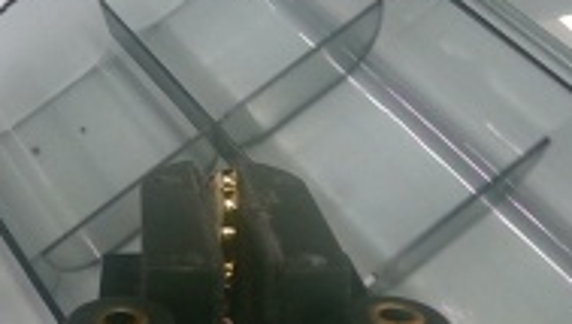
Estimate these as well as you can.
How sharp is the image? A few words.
Somewhat blurry and low resolution
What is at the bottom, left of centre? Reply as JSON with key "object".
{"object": "dark gripper jaws with a row of shiny gold-coloured spots between them"}
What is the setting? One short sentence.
The camera looks down into a clear plastic container split into compartments.
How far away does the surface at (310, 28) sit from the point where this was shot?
roughly 22.1 centimeters
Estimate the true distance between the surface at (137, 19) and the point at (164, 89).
roughly 3.1 centimeters
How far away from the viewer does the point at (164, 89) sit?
roughly 20.6 centimeters
